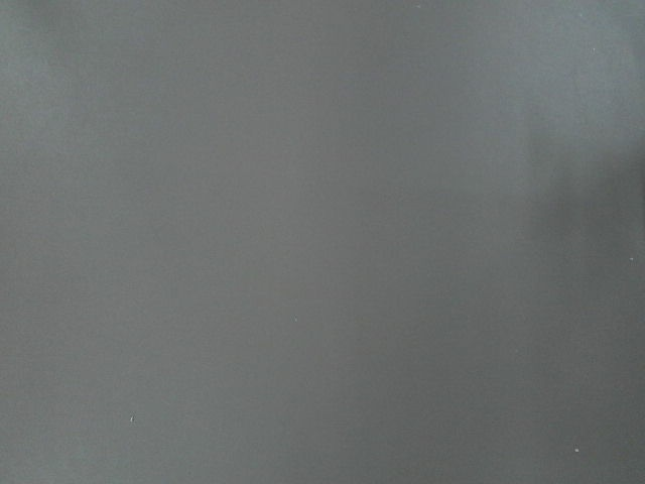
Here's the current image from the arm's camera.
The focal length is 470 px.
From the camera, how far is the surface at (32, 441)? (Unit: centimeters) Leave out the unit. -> 40.1
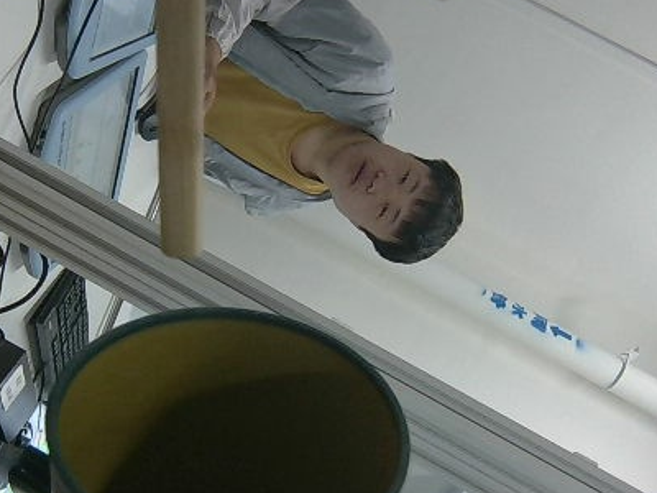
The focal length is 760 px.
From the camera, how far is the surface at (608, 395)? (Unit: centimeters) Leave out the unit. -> 271.4
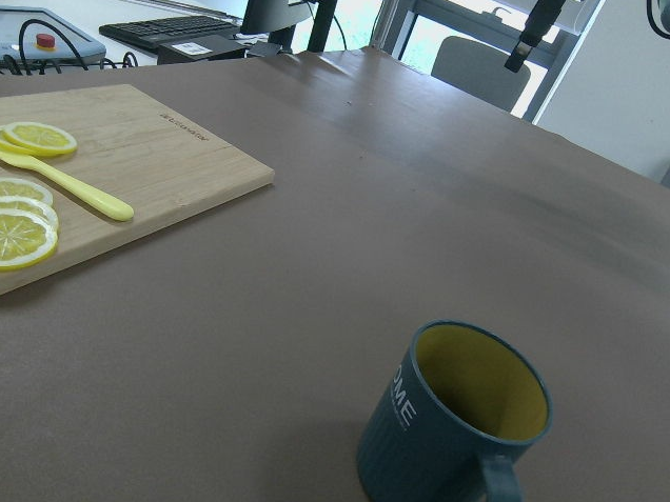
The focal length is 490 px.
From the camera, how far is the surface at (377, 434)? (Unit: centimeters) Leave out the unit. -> 27.9
